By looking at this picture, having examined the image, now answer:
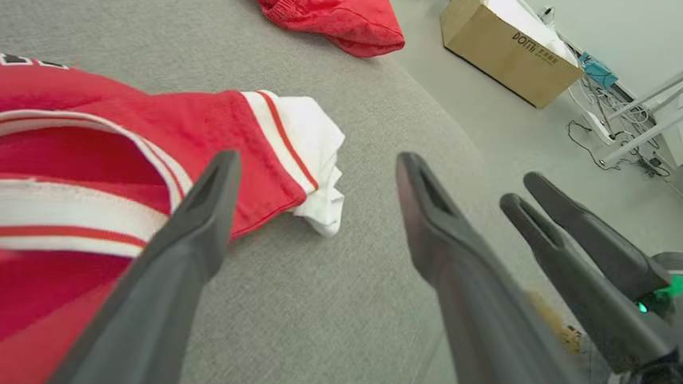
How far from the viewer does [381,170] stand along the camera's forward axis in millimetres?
330

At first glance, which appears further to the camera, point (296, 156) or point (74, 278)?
point (296, 156)

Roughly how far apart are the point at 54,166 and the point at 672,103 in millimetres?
3707

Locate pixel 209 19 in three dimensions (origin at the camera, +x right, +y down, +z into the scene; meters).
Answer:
(-0.110, -0.145, 0.304)

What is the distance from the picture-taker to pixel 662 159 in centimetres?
250.7

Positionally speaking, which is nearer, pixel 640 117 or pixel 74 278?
pixel 74 278

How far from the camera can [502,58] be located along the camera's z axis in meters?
1.739

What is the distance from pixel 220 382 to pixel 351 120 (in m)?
0.231

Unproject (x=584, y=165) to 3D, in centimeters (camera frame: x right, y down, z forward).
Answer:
(108.3, -12.3, 181.2)

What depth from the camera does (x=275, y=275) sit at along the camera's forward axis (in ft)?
0.711

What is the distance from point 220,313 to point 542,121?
1.995 metres

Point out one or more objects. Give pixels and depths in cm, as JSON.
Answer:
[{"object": "cardboard box", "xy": [505, 40], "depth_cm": 167.9}]

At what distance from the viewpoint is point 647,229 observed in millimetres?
1763

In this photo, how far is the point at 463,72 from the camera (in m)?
1.706

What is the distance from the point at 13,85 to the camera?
130 mm

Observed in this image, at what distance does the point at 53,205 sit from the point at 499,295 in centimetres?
13.0

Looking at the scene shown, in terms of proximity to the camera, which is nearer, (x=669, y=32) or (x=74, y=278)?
(x=74, y=278)

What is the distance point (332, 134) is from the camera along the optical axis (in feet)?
0.776
